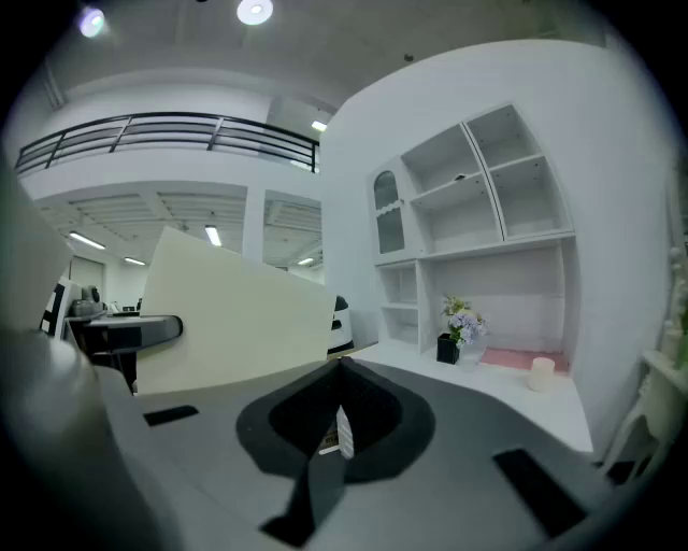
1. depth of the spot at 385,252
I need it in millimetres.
That's 929 mm.
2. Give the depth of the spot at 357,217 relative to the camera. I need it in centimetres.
Roughly 150.7 cm from the viewpoint.
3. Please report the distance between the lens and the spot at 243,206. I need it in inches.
90.1 in from the camera.
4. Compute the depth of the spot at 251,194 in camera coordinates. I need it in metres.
Roughly 1.563 m.
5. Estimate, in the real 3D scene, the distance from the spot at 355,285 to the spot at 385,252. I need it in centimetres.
Looks like 66.9 cm.
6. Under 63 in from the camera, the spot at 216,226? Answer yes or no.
No.
